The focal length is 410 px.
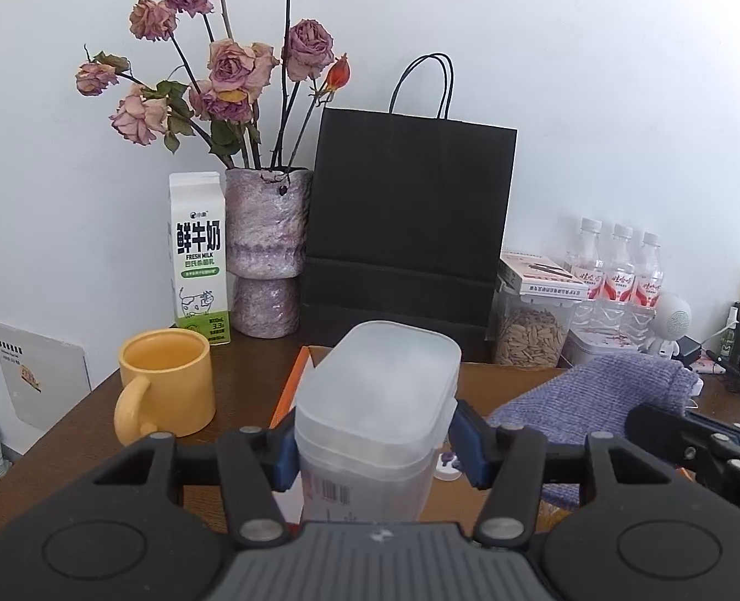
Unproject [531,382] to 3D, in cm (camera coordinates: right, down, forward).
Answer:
(17.6, 8.9, 41.7)

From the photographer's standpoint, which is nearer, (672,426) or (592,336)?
(672,426)

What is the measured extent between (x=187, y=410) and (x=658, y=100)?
2.654 ft

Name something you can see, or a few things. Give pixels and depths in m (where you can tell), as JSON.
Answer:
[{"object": "yellow mug", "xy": [168, 379], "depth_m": 0.329}, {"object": "frosted plastic container", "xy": [380, 398]}]

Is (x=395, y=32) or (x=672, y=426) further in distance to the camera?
(x=395, y=32)

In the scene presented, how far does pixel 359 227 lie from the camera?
524mm

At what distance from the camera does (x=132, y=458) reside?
0.08 meters

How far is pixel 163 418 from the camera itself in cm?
33.9

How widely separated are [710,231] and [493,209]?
0.48 m

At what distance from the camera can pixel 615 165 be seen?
0.55 m

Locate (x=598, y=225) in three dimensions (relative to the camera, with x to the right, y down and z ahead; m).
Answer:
(0.353, -0.118, 0.559)

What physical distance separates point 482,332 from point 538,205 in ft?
0.74

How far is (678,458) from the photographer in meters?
0.14

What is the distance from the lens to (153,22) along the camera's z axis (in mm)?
373

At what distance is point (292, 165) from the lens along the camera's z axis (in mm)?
596

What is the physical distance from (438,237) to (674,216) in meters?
0.45

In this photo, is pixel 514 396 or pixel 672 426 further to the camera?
pixel 514 396

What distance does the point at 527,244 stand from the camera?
61.2 cm
